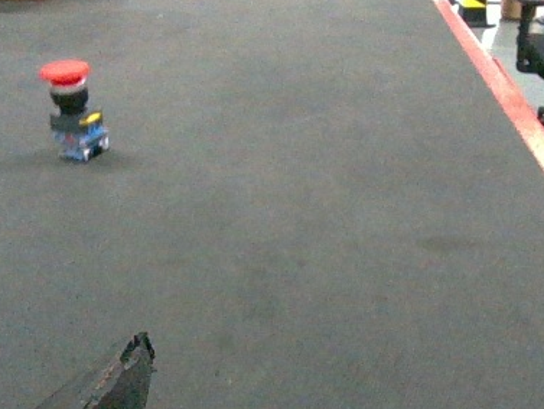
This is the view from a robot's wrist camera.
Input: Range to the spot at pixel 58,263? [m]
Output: Roughly 0.399 meters.
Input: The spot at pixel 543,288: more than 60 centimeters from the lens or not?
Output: Nope
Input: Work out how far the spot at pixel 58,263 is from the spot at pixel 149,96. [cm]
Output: Somewhere around 33.2 centimeters.
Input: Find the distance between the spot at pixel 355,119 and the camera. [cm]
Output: Its depth is about 61.0 centimeters.
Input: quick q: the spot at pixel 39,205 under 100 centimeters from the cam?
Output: Yep
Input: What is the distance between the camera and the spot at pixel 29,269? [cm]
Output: I'd say 39.5 centimeters.
